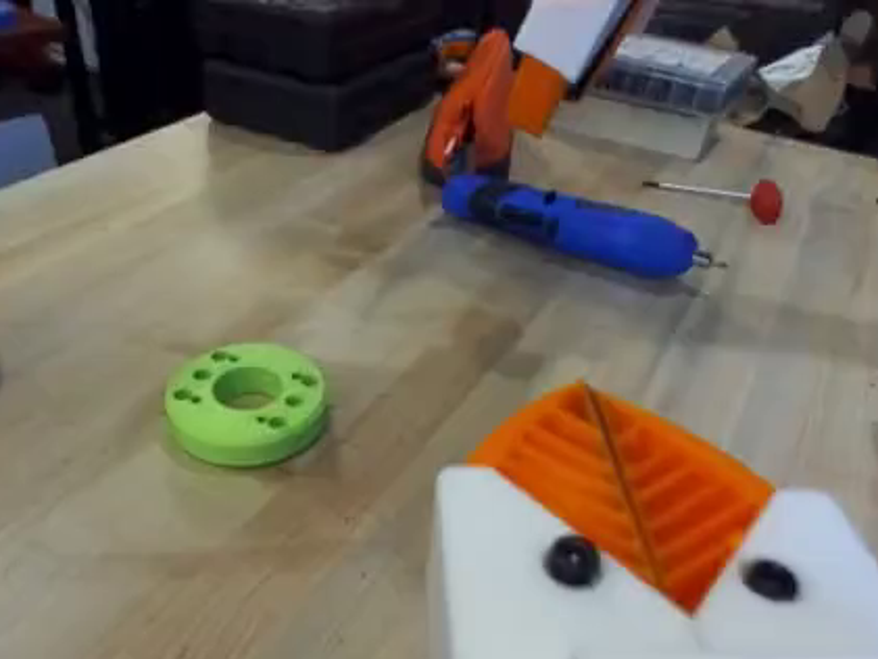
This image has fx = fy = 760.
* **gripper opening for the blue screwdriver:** 4 cm.
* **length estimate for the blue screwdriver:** 23 cm.
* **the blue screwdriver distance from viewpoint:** 57 cm.
